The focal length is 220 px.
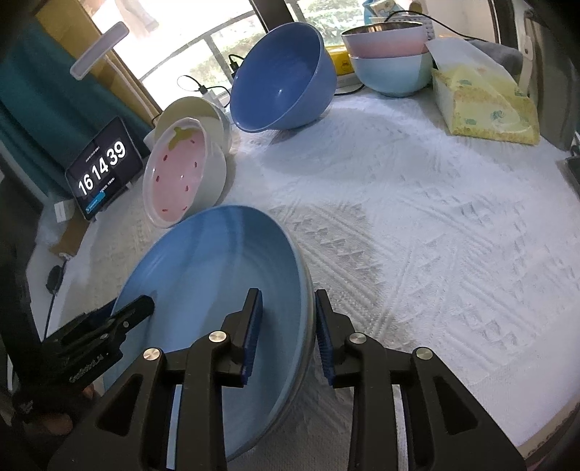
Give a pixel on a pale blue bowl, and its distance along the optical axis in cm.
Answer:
(394, 75), 19.4 cm

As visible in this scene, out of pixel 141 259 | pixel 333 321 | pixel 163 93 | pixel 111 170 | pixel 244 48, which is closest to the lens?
pixel 333 321

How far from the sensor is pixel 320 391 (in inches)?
4.03

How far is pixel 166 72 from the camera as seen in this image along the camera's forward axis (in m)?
1.345

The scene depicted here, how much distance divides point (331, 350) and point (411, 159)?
17.5cm

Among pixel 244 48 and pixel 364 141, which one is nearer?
pixel 364 141

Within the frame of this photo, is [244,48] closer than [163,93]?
Yes

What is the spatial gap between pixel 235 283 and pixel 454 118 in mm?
246

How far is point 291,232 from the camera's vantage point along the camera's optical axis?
0.579ft

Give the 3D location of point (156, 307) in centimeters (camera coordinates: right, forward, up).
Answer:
(-11.6, 16.7, -6.4)

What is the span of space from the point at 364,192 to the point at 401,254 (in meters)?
0.063

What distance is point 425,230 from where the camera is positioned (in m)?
0.130

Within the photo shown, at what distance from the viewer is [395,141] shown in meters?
0.189

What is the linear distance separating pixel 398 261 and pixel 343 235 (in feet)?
0.145

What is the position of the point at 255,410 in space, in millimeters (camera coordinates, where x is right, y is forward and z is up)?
(-18, 101, -102)

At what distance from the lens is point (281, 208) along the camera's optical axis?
197 mm

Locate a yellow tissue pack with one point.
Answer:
(486, 105)

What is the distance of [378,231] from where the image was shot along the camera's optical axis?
0.146 meters

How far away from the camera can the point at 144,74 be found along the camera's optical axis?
1.283 m
